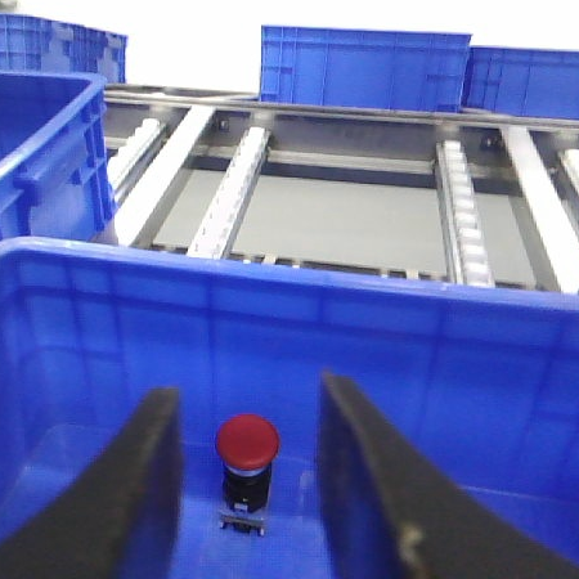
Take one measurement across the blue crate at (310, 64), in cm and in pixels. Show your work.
Real size ≈ 42.7 cm
Edge pixels: (261, 64), (464, 73)
Apparent size = √((464 - 261)² + (73 - 64)²) = 203 px
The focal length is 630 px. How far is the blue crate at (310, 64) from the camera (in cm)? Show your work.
Distance from the camera = focal length · real size / apparent size = 630 · 42.7 / 203 = 132.5 cm
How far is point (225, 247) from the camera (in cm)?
74.2
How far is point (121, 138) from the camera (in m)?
1.073
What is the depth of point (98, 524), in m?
0.072
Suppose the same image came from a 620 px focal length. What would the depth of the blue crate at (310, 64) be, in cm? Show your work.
Distance from the camera = focal length · real size / apparent size = 620 · 42.7 / 203 = 130.4 cm
